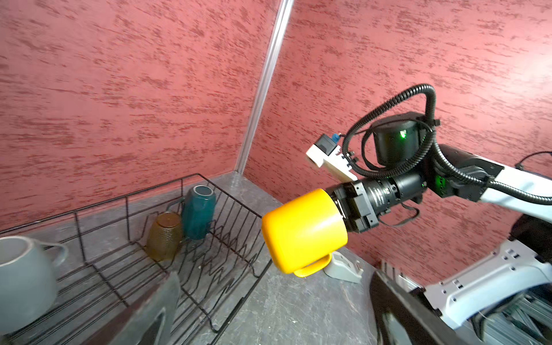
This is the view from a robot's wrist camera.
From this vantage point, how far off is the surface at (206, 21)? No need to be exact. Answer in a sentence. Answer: It's roughly 52 centimeters from the lens.
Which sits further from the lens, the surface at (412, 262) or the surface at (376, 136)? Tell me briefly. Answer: The surface at (412, 262), by depth.
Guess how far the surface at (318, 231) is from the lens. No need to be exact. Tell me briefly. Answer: 24 centimeters.
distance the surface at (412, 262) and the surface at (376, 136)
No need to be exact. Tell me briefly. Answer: Just about 65 centimeters.
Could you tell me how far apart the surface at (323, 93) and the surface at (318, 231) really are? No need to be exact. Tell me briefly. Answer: Looks like 64 centimeters.
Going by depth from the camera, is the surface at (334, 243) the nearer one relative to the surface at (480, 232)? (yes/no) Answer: yes
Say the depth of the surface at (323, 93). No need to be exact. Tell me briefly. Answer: Roughly 75 centimeters.
